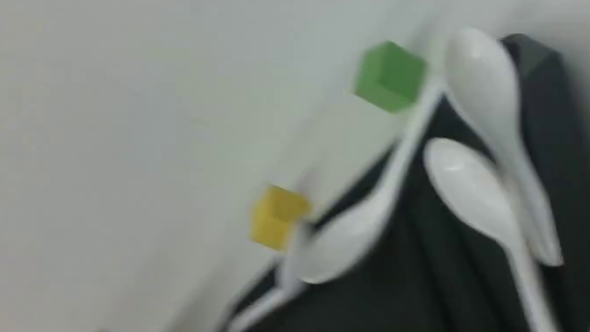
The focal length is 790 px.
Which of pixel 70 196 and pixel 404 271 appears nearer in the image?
pixel 404 271

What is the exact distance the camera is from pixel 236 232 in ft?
2.485

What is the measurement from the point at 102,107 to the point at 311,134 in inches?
6.86

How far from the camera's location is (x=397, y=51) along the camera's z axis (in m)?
0.532

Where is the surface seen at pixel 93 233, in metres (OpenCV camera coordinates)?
(-0.188, 0.064, 0.773)

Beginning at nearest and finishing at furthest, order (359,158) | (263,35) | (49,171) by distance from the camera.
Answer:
1. (359,158)
2. (263,35)
3. (49,171)

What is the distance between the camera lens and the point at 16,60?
0.659m

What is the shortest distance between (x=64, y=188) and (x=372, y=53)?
0.338 m

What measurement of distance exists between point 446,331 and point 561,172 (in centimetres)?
11.3

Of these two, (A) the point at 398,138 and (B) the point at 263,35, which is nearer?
(A) the point at 398,138

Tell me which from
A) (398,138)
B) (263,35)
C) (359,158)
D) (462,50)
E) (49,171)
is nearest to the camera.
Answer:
(462,50)

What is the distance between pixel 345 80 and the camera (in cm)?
65.9

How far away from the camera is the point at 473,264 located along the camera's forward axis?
1.292 feet

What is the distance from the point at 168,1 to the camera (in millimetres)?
628

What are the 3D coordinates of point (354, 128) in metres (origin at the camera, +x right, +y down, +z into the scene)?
(0.046, -0.029, 0.606)

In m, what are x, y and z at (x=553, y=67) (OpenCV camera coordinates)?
(0.119, -0.046, 0.356)

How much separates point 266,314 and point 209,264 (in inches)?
8.10

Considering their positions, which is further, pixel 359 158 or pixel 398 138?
pixel 359 158

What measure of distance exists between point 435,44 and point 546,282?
249 millimetres

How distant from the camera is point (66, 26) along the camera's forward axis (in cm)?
64.1

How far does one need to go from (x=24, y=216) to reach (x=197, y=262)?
0.162m

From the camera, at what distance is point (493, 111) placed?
40.4 centimetres

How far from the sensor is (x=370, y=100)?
1.801 ft
